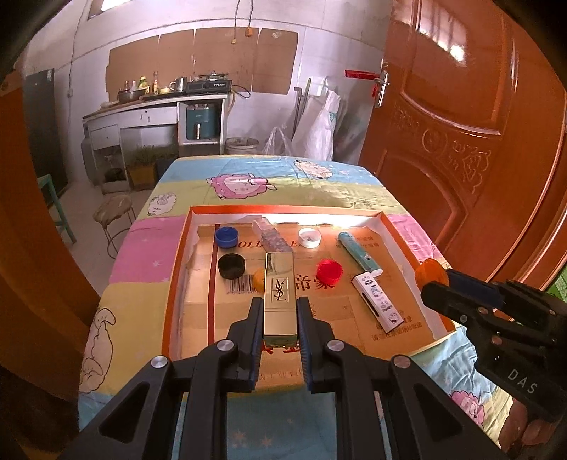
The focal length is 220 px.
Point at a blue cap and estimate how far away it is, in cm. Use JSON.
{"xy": [226, 236], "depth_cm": 27.0}
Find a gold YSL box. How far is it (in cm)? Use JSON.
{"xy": [279, 294], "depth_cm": 11.9}
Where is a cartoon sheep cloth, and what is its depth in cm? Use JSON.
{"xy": [248, 184], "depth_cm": 40.7}
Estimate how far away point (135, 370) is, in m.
0.141
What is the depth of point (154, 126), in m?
1.384
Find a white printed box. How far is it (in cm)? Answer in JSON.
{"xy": [378, 302], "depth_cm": 22.0}
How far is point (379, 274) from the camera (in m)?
0.259
